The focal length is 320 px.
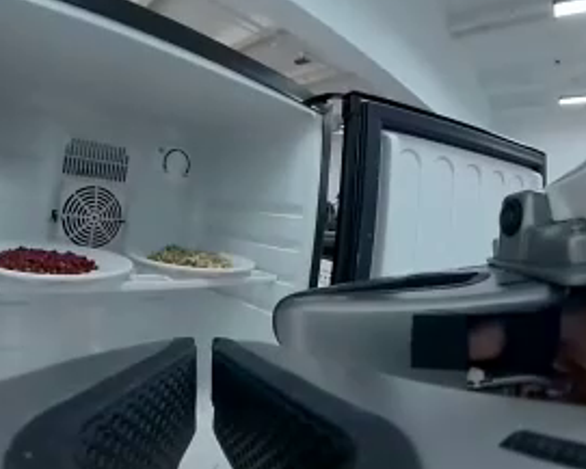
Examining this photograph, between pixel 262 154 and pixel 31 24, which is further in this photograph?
pixel 262 154

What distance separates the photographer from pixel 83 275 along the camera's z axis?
0.216 meters

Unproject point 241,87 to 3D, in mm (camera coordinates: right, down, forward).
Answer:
(-44, -137, 282)

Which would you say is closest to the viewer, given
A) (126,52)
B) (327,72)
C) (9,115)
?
(126,52)

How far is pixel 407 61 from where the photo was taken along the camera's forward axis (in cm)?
246.6

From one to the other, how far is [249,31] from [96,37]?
11.823 feet

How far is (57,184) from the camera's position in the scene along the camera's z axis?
1.051 feet

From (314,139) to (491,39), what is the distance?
14.776 feet

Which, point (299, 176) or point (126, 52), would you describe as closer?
point (126, 52)

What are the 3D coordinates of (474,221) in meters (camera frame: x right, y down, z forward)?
(0.248, -0.012, 0.445)

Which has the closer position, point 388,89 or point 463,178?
point 463,178

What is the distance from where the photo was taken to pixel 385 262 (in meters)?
0.373

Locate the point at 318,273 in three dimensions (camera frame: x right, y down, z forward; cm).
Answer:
(3.0, 4.5, 39.4)

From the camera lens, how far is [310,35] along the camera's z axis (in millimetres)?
1764

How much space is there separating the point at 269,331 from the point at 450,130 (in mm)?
344

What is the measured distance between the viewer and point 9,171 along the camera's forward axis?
27.3 centimetres

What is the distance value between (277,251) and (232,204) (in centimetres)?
10.3

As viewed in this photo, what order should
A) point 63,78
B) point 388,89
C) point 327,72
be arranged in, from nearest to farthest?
point 63,78
point 388,89
point 327,72

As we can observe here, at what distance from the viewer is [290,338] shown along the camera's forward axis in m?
0.136

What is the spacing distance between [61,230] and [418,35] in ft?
10.653

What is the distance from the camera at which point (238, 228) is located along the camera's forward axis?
0.442m

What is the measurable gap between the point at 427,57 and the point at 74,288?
133.53 inches

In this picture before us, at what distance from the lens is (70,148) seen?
0.326 metres
